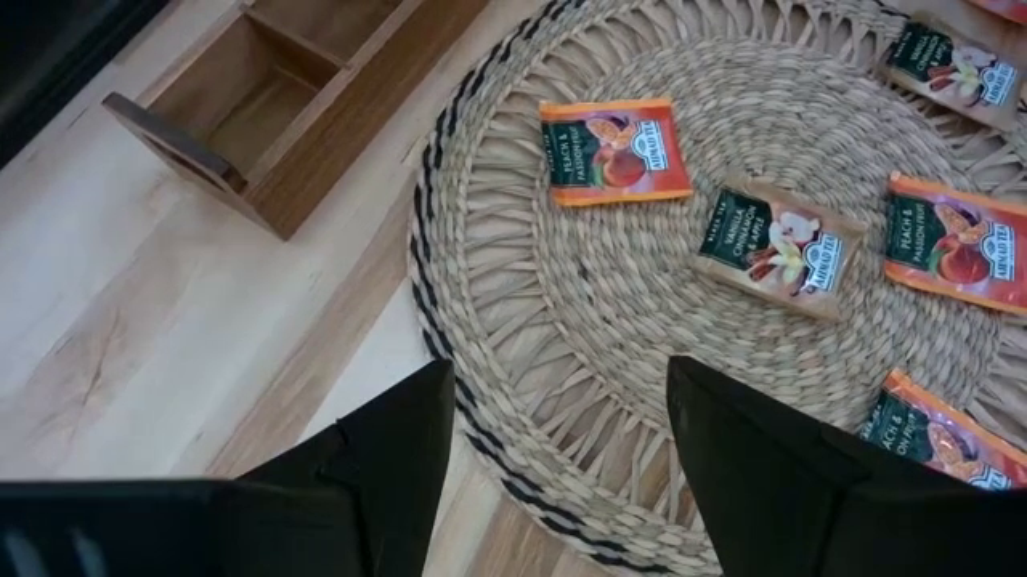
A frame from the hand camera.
Hey, how wide's the orange tea sachet at (612, 141)?
0.071 metres
how far away is the wooden tray at (262, 114) from the camera in this shot
0.285 metres
So how far is the orange tea sachet at (612, 141) from the wooden tray at (262, 114)?
0.193 metres
What's the camera's distance to the orange tea sachet at (612, 141)?
0.282 metres
